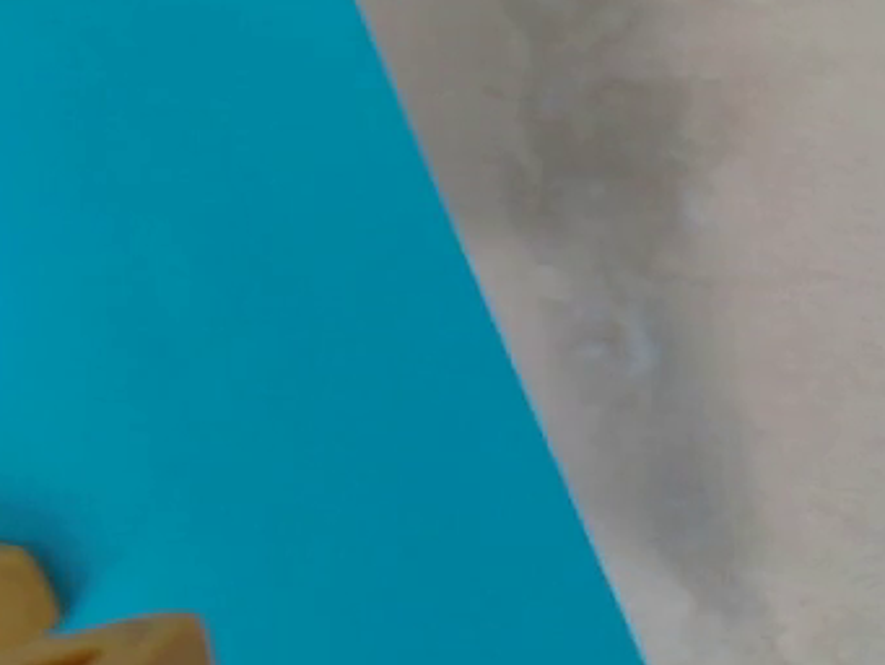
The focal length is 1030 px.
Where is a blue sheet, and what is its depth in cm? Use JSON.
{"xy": [118, 237], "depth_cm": 16.9}
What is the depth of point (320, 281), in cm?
17.5
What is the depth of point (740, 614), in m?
0.235
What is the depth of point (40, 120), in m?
0.167
